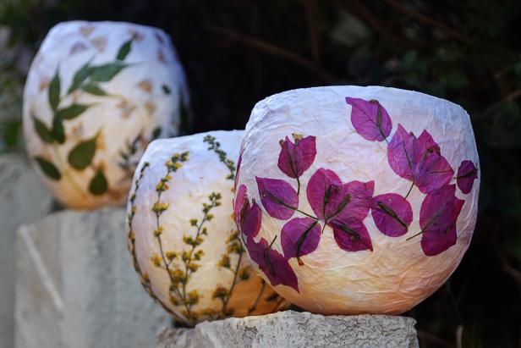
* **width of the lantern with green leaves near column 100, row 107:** 12.4 cm
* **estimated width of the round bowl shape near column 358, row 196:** 13.3 cm
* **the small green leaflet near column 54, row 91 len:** 3.3 cm
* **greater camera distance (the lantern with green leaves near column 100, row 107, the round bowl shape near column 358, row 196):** The lantern with green leaves
